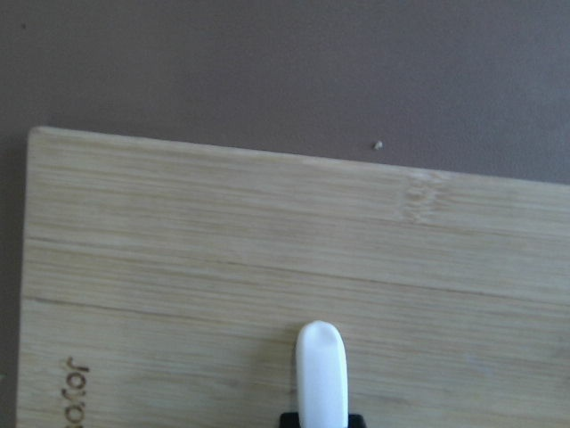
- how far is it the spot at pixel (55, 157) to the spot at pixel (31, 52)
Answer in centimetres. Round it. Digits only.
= 5
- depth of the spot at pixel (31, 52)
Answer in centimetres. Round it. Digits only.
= 16
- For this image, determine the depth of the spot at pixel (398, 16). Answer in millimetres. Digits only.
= 156
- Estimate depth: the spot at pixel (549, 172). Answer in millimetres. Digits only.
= 159
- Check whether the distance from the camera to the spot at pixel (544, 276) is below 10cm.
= No.
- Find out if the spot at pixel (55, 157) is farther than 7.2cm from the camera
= Yes.
